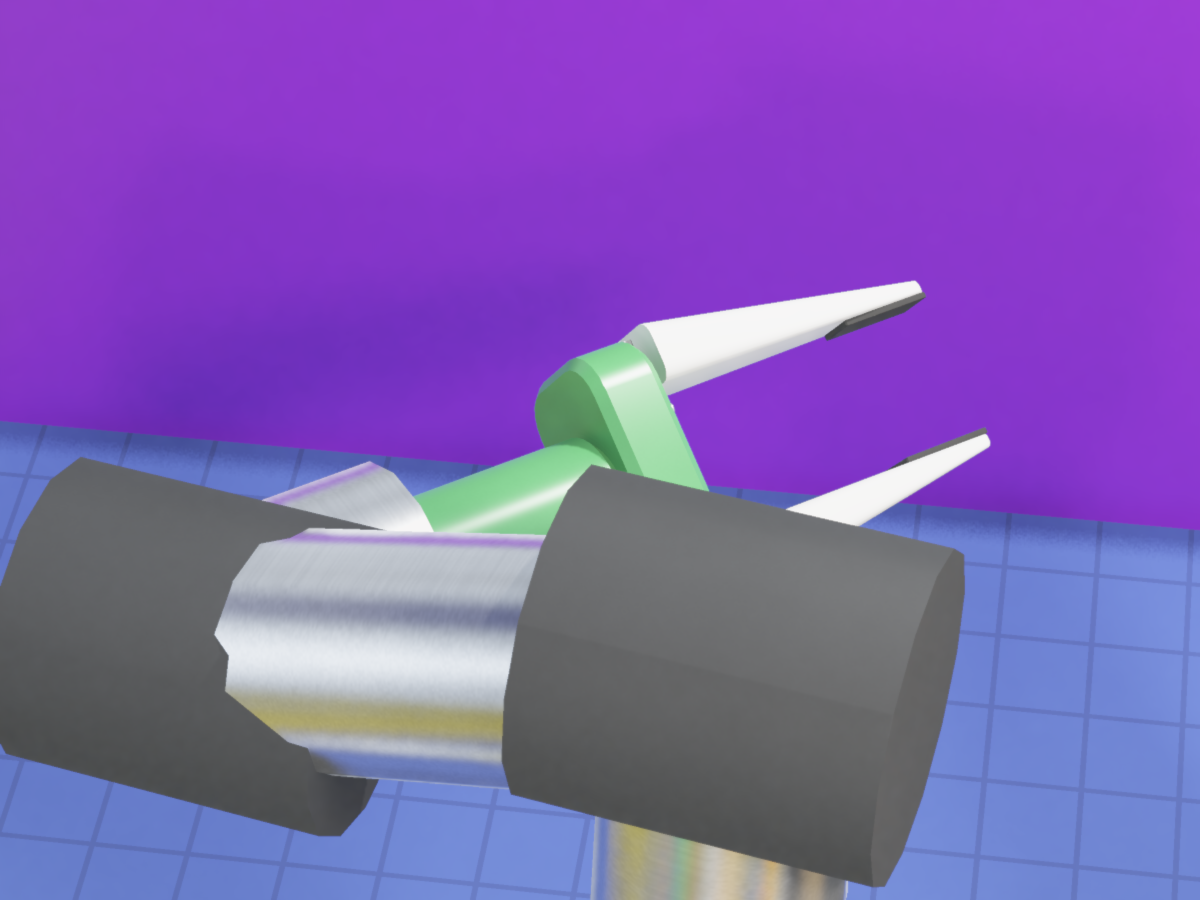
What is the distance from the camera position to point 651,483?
1.022 metres

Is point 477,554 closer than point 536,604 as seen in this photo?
No

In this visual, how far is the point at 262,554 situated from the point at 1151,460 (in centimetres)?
58.9

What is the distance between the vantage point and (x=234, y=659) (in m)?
1.085

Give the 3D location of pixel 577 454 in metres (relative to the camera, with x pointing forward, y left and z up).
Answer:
(1.184, 0.007, -0.001)

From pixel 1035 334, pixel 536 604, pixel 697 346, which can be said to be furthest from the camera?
pixel 1035 334

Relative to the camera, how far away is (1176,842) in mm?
1483

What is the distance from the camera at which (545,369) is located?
1.591 m

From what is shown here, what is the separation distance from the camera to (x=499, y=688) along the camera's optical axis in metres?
1.028

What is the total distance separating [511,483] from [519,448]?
0.458 m

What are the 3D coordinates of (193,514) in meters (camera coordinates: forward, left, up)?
(1.113, 0.125, -0.020)

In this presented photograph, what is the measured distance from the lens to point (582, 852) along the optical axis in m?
1.487

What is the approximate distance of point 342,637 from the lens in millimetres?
1061

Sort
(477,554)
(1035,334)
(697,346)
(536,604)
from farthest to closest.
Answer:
(1035,334), (697,346), (477,554), (536,604)

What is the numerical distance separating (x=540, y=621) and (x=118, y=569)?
0.564 feet

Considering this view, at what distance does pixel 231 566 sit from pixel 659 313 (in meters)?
0.488

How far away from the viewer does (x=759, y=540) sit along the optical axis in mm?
995

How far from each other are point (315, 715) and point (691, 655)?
0.145 metres

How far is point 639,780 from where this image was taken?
99.4 cm

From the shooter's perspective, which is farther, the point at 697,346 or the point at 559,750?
the point at 697,346

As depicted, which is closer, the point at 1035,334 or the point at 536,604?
the point at 536,604

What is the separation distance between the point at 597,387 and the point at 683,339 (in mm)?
41

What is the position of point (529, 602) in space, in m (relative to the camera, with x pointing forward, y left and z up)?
(0.991, 0.019, -0.042)
